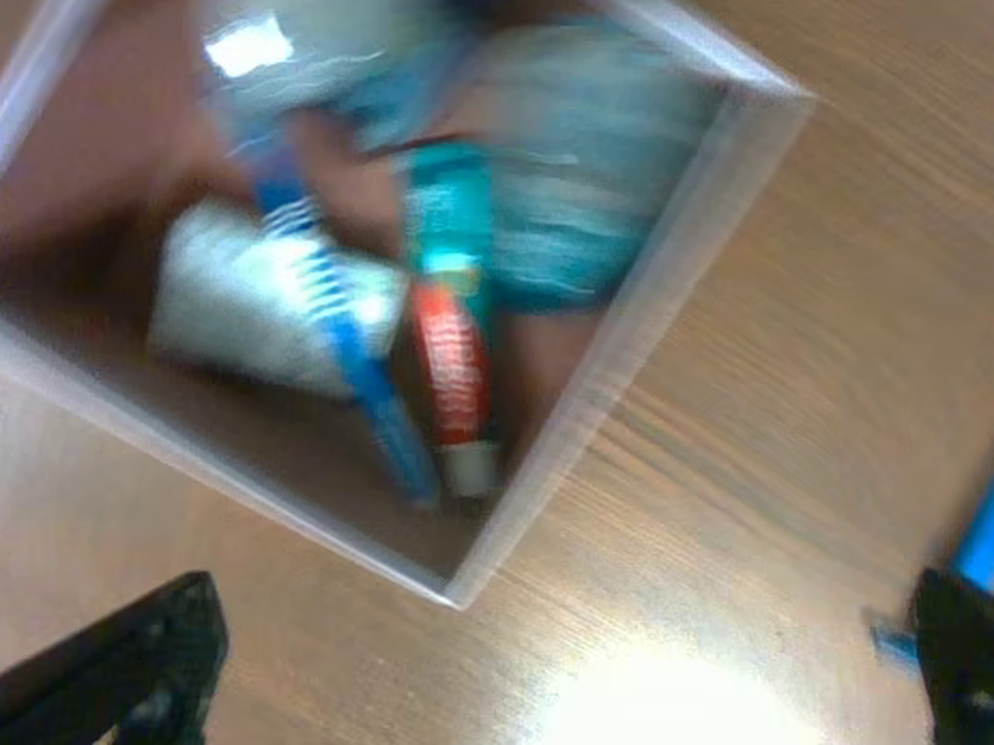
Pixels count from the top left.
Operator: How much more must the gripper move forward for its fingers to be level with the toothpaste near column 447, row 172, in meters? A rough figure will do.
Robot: approximately 0.22 m
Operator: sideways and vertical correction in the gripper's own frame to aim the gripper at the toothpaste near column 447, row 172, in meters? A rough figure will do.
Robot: left: 0.05 m, up: 0.02 m
